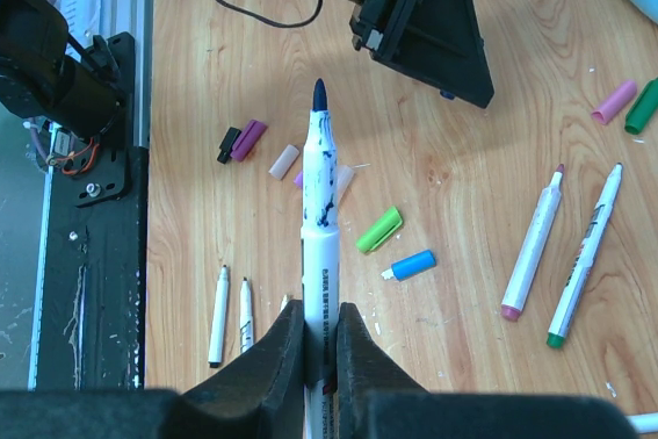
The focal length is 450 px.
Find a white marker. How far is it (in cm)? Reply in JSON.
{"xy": [518, 287], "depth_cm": 29.4}
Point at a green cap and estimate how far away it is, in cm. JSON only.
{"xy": [657, 88], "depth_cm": 29.6}
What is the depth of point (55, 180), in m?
0.485
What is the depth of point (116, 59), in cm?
49.2
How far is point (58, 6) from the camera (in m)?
0.570
